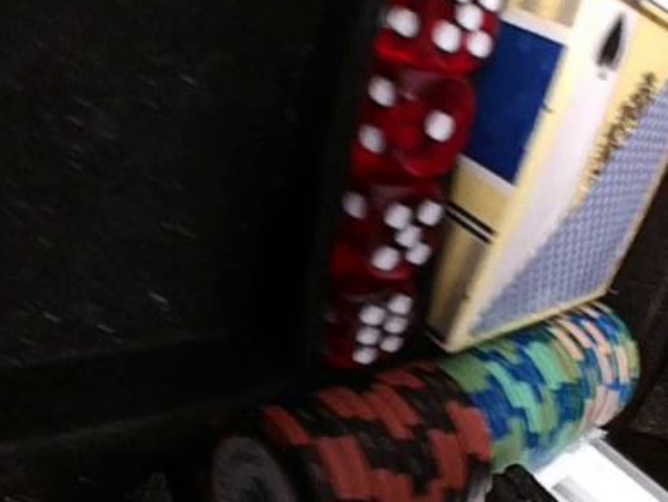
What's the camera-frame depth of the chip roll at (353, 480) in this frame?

About 0.08 m.

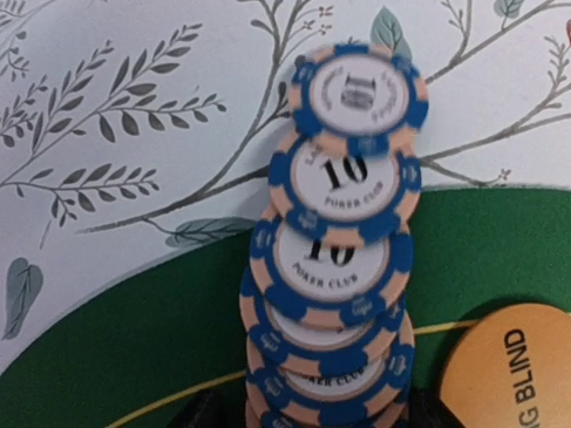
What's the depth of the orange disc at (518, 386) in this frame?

About 0.09 m.

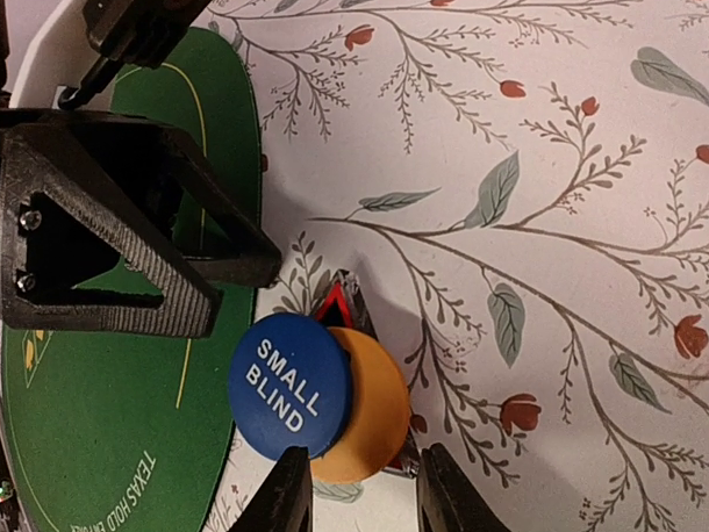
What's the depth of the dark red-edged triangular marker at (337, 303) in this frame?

About 0.12 m.

